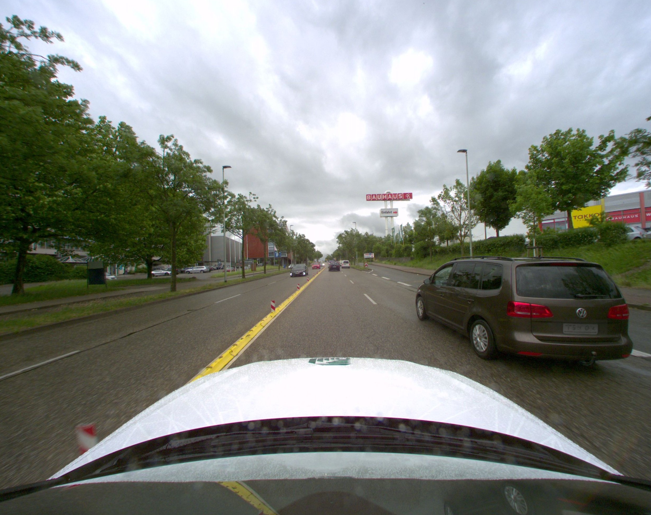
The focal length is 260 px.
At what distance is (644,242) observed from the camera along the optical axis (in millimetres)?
13208

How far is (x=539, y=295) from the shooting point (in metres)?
3.05

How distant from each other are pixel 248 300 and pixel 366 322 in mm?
6538

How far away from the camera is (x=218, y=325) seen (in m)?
6.65

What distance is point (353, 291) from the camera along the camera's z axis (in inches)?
519

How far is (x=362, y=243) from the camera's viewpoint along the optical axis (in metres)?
44.7

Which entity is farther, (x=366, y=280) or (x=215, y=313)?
(x=366, y=280)

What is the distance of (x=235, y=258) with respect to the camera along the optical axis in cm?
4660

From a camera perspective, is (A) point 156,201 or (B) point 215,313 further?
(A) point 156,201

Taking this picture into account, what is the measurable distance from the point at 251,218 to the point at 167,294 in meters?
15.9

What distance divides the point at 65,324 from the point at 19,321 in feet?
3.68

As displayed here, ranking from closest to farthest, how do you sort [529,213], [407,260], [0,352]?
1. [0,352]
2. [529,213]
3. [407,260]

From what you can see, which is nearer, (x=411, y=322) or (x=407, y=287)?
(x=411, y=322)

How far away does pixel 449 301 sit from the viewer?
508 cm

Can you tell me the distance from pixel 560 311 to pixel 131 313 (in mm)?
11996

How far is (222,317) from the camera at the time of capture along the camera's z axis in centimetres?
768

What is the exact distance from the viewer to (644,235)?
14.9 m

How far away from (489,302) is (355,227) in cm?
5640

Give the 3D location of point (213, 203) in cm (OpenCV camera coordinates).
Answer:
(-654, -312, 1496)

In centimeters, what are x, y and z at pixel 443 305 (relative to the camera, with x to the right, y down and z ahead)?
(245, 97, 525)

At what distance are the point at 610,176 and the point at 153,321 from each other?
2592 cm

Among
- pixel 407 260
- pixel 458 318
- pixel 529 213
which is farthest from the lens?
pixel 407 260

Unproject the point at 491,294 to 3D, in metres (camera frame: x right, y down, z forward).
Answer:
(2.54, 0.56, 3.86)
